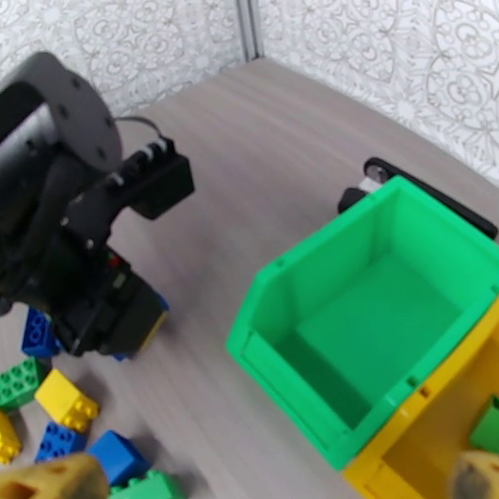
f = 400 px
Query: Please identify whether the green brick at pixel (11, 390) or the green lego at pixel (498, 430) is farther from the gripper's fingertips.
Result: the green brick
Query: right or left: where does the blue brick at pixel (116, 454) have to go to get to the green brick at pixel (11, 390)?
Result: left
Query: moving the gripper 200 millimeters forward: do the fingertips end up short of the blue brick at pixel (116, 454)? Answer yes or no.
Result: no
